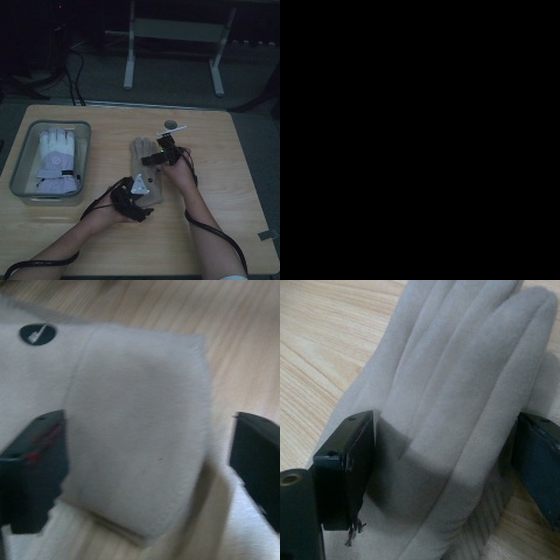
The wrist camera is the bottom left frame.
between the surface at (44, 438) and the cuff at (129, 397) which is further from camera
Tell me briefly.
The cuff at (129, 397), I'd say.
Along the viewing direction, how far away is the surface at (94, 300)? Tell me briefly.
Looks like 160 mm.
How far does the camera sit from the surface at (207, 392)? Tell me briefly.
I'd say 103 mm.
Please give distance of the surface at (42, 386) from the cuff at (129, 397). Tell me briefly.
39 mm
Report the depth value at the surface at (42, 386). Tell me briefly.
Approximately 107 mm.
checking depth order, the surface at (214, 510) or the surface at (119, 313) nearer the camera? Tell me briefly.
I'd say the surface at (214, 510).
